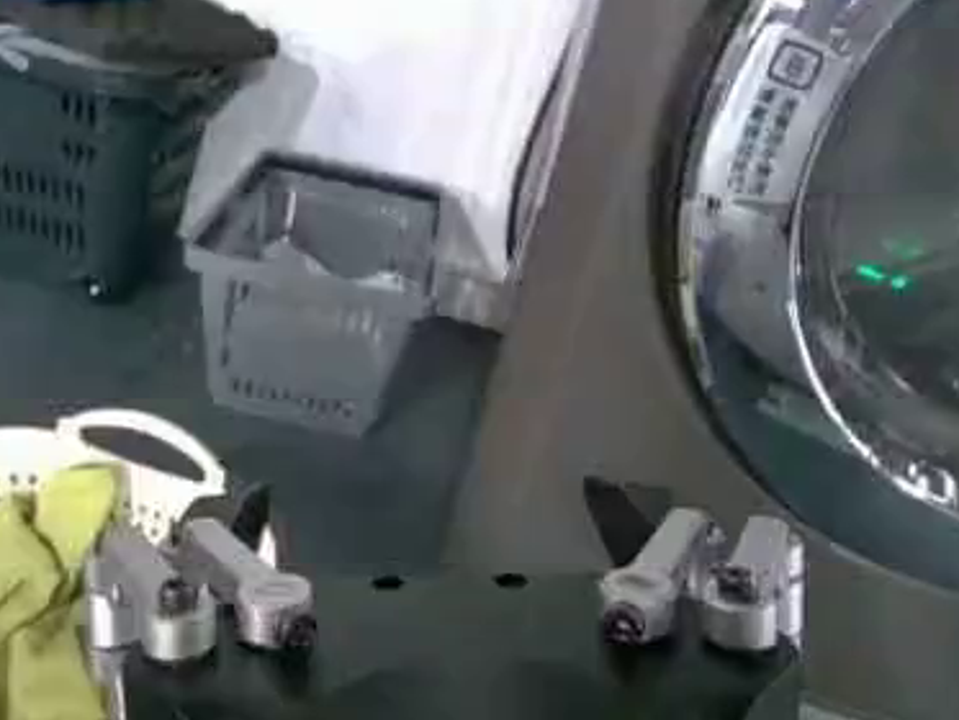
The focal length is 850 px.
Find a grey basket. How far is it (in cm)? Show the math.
Position in the image: (314, 345)
Edge pixels: (189, 266), (422, 318)
Span in pixels = sqrt((422 - 189)**2 + (318 - 266)**2) = 239 px
True span ~ 26.9 cm
Distance from the camera = focal length * true span / span in pixels = 850 * 26.9 / 239 = 95.7 cm
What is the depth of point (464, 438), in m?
1.112
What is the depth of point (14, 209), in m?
1.161
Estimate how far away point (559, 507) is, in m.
0.660
